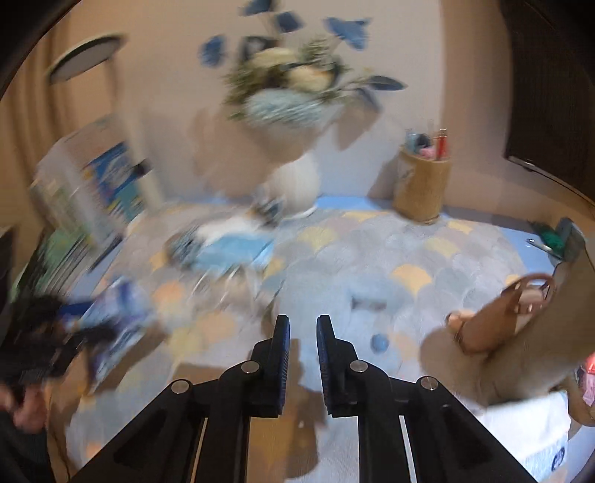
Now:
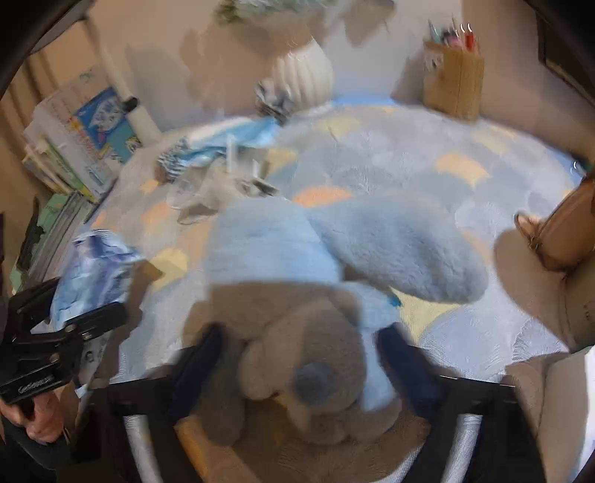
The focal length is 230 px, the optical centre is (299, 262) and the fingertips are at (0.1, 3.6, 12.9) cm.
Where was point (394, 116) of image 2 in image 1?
[364, 226]
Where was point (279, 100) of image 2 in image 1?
[272, 206]
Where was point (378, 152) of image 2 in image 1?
[346, 267]
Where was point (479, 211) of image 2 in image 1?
[415, 316]
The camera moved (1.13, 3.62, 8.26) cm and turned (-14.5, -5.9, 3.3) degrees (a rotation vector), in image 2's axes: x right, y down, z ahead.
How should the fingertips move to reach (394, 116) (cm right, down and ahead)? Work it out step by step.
Match in image 1: (364, 226)
Lens distortion: too large to triangulate
Depth by eye ≈ 22.4 cm
Right of the camera ≈ 11.7 cm
Down from the camera ≈ -18.1 cm
From the fingertips = (right, down, depth) - fingertips = (11.7, -18.1, 22.4) - (0.1, 3.6, 12.9) = (11.6, -21.7, 9.5) cm
Would closing now pinch that exact spot? no
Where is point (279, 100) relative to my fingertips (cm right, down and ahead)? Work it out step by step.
Match in image 1: (272, 206)
Lens distortion: too large to triangulate
Depth by eye ≈ 23.4 cm
Right of the camera ≈ -2.5 cm
Down from the camera ≈ -20.3 cm
From the fingertips = (right, down, depth) - fingertips = (-2.5, -20.3, 23.4) - (0.1, 3.6, 12.9) = (-2.6, -23.9, 10.5) cm
Would closing now pinch that exact spot? no
